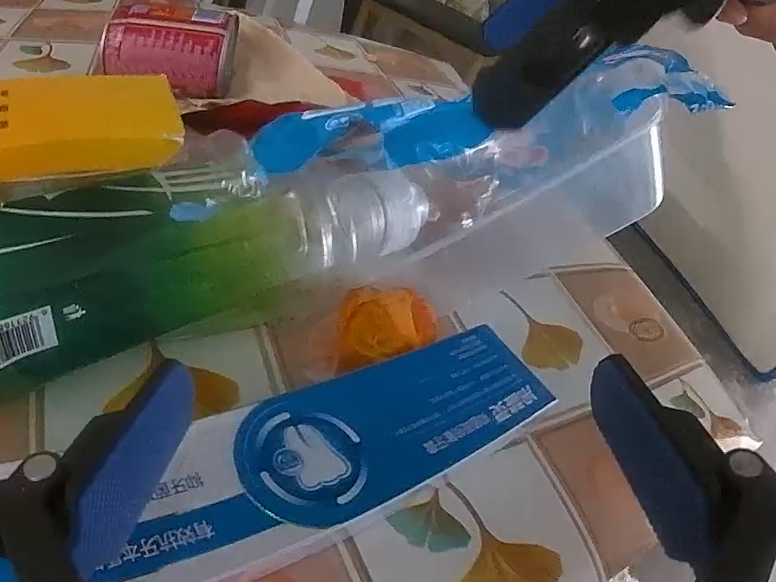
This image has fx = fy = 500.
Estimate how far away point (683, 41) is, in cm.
151.8
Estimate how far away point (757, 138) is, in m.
1.27
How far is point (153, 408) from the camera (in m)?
0.09
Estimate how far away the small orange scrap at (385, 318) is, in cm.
20.5
